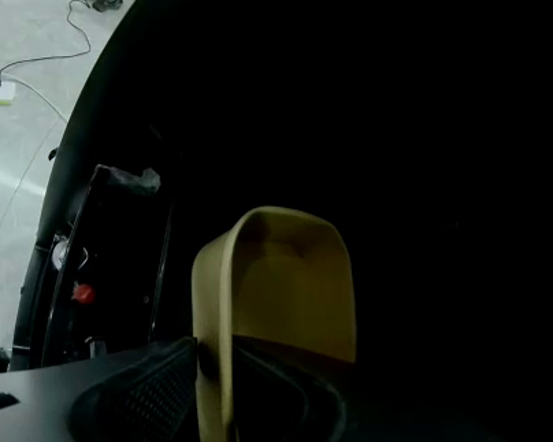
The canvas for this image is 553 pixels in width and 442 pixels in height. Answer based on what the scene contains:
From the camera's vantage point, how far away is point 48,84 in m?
0.432

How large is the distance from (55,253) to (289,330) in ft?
1.295

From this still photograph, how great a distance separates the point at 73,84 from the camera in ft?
1.760

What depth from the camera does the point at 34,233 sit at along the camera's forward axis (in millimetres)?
361

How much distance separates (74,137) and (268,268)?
190mm

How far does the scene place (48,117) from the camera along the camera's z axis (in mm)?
437

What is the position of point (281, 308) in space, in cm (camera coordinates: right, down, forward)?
(0.5, 6.0, 13.9)

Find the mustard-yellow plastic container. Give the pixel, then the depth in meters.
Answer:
[292, 286], 0.144 meters

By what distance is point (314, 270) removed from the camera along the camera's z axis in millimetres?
147

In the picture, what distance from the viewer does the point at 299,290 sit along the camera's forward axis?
14.4 cm

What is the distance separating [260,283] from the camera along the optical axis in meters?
0.136

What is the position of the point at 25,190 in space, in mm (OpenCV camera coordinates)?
(-777, -121, 348)

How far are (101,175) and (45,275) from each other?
1.513 ft

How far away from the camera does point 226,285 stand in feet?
0.301

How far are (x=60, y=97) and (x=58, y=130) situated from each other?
0.177m
